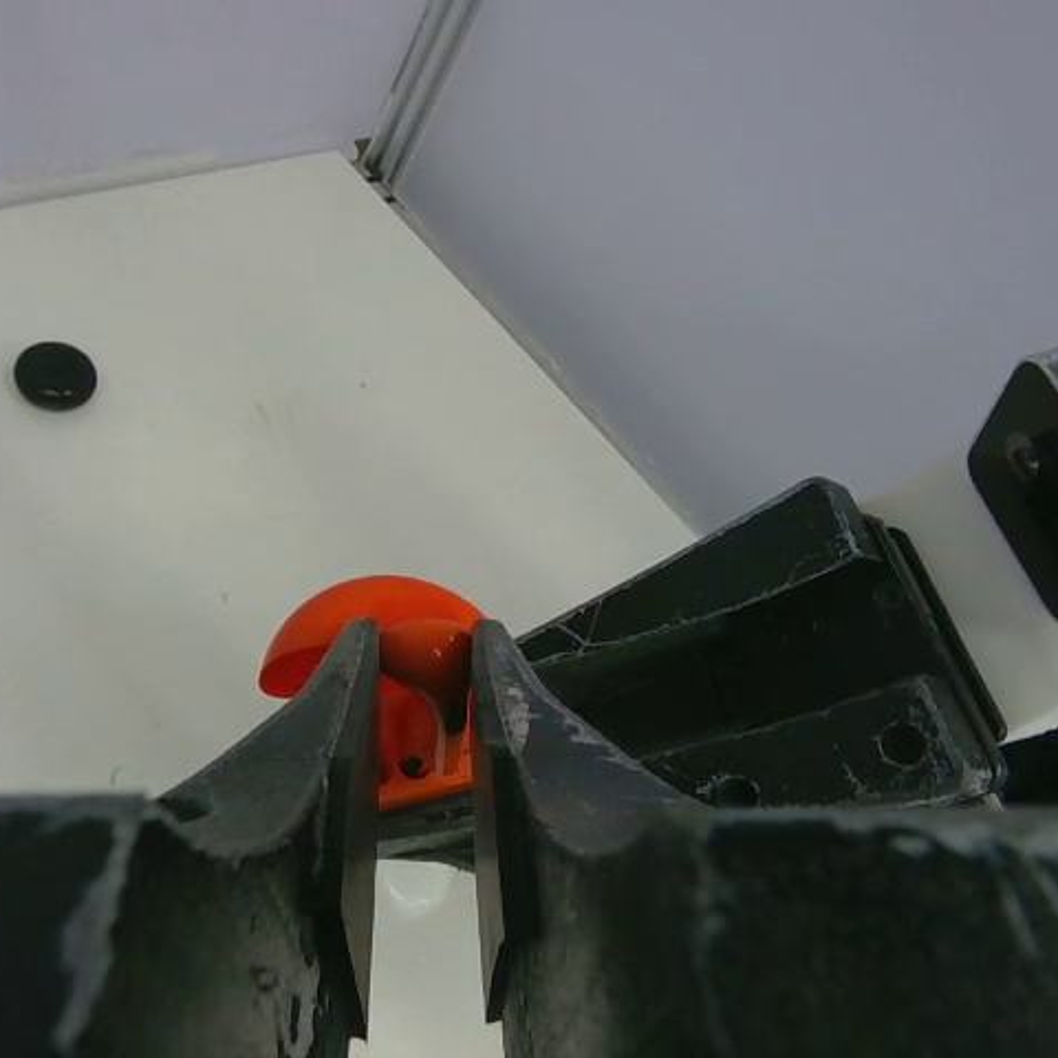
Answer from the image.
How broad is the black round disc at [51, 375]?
4.8 centimetres.
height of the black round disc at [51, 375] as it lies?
1.7 centimetres.
